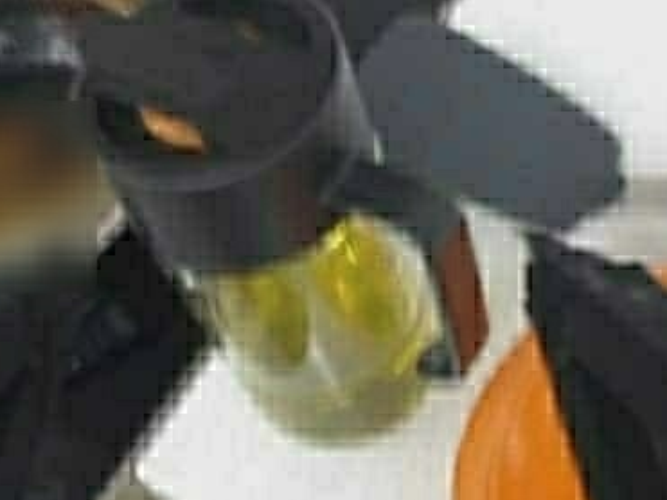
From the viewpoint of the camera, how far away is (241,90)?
0.977 feet

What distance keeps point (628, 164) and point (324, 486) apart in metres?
0.164

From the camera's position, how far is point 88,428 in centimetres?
43.0

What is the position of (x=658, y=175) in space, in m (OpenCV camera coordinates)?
(0.121, -0.028, 0.428)

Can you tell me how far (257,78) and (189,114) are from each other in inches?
0.80

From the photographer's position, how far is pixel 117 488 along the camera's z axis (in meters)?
0.420

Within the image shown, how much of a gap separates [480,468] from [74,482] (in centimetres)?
15.0

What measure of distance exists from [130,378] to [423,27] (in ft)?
0.617

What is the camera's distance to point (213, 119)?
0.963 feet

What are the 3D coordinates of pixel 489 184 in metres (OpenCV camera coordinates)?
(0.059, -0.025, 0.432)

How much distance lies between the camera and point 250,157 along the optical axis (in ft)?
0.943

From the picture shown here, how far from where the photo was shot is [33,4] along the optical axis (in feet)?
1.693

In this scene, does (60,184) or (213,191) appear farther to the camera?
(60,184)

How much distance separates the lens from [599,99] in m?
0.451

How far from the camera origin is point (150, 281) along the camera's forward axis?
45.5 centimetres

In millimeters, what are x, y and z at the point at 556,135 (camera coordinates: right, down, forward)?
(86, -44, 441)

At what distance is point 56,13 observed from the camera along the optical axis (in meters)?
0.517

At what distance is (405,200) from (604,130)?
17.4cm

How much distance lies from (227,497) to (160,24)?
0.572 feet

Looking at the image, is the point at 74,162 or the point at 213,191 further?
the point at 74,162
